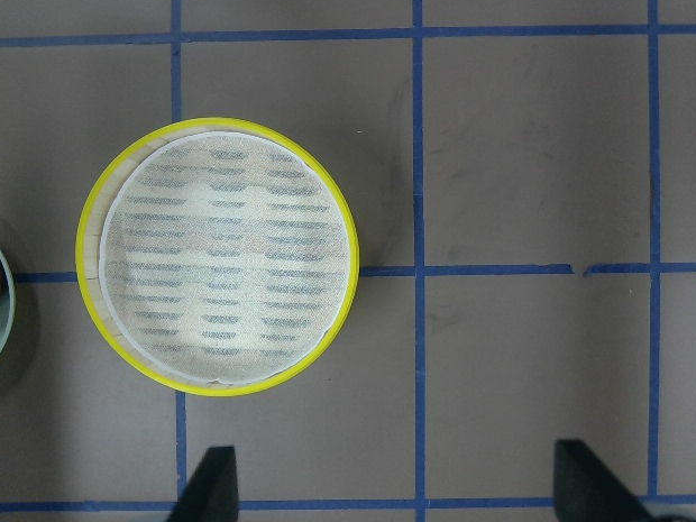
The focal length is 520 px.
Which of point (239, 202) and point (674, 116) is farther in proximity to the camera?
point (674, 116)

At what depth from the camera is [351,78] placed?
0.520m

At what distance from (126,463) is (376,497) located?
0.261 meters

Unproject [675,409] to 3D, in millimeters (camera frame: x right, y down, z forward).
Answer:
(335, 152, 524)

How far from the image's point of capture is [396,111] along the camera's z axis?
1.706ft

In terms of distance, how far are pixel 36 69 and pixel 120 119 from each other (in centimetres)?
10.0

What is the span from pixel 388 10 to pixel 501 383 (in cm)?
39.3

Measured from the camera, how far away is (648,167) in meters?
0.516

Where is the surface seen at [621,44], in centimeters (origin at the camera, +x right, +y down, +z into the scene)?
(27.4, -21.7, 51.2)

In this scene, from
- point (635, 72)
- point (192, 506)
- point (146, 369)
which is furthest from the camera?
point (635, 72)

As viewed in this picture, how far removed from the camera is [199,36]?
1.715 ft

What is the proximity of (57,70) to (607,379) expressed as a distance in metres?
0.642

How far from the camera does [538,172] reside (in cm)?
51.9

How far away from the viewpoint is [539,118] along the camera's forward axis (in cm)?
51.7

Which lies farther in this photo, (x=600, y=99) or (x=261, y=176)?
(x=600, y=99)

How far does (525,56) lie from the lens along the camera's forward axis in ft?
1.690

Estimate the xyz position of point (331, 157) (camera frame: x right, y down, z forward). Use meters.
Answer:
(-0.016, -0.104, 0.524)

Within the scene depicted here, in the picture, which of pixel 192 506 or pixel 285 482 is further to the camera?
pixel 285 482

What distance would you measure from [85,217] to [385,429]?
0.342m

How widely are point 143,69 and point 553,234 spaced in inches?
17.60

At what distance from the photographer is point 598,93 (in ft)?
1.689

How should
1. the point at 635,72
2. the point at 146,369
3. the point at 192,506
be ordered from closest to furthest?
the point at 192,506 < the point at 146,369 < the point at 635,72

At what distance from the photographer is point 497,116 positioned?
51.8cm
